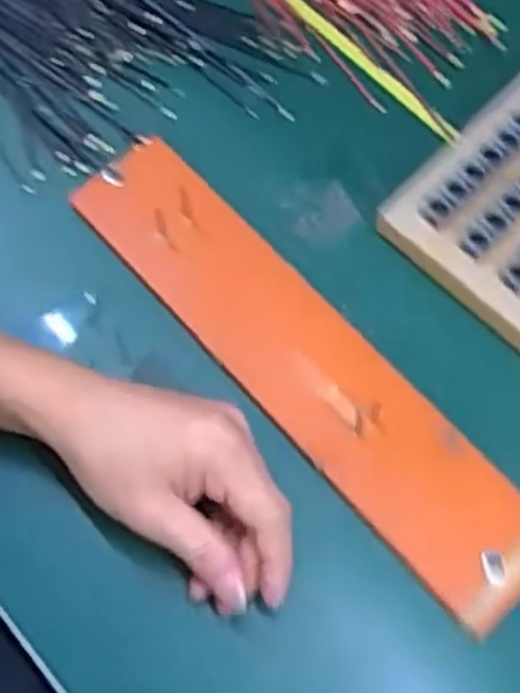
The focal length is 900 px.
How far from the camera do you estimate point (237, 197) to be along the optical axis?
557 millimetres

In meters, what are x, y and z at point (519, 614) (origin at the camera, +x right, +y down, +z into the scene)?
(0.142, 0.145, 0.501)

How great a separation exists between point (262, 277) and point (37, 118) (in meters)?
0.181

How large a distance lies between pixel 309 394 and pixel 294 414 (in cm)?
1.4

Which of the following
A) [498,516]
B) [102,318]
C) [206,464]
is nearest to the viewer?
[206,464]

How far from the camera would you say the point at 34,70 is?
0.579 metres

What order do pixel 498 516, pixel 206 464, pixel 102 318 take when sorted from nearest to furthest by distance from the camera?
pixel 206 464 < pixel 498 516 < pixel 102 318

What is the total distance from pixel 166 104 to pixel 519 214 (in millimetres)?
237

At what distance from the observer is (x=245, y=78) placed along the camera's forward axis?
59.0 centimetres

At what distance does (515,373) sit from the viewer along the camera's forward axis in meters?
0.515

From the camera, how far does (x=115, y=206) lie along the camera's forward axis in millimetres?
541

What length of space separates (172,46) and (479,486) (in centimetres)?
34.3

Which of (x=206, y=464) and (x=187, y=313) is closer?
(x=206, y=464)

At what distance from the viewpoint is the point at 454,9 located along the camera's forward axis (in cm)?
61.2

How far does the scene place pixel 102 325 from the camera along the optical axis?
1.796ft

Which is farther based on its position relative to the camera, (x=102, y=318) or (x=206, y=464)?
(x=102, y=318)

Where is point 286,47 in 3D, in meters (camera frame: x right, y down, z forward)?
(0.018, -0.203, 0.596)

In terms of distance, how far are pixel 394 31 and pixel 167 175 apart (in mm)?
200

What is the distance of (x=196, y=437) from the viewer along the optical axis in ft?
1.431

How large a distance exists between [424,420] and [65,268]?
0.234 meters

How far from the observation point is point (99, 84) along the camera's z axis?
1.903ft

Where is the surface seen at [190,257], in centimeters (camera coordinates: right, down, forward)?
(-4.1, -5.4, 53.6)

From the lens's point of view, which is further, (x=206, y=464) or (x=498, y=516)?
(x=498, y=516)
